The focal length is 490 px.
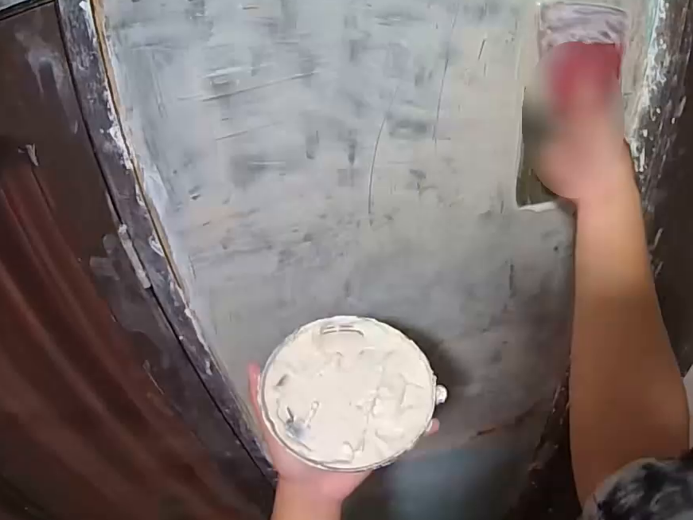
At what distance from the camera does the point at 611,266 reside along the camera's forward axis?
36.7 cm

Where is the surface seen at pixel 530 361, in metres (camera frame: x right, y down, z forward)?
(0.321, 0.189, 0.820)

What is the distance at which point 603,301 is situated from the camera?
0.37 meters

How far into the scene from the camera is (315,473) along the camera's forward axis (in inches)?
15.85

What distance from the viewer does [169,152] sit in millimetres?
451

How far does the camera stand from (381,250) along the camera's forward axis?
1.916 feet

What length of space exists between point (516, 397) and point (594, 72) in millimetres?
657

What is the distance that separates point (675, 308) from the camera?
2.067ft

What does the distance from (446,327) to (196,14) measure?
1.721 feet

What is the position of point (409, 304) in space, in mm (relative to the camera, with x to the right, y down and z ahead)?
(84, 60, 655)

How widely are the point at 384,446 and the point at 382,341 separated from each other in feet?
0.35

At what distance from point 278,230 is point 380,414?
0.23m

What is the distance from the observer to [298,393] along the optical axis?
0.43 m

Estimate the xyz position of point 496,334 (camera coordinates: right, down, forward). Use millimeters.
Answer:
(230, 119, 736)

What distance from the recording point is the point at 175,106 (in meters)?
0.42

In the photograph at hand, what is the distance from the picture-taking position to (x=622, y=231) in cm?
36.7
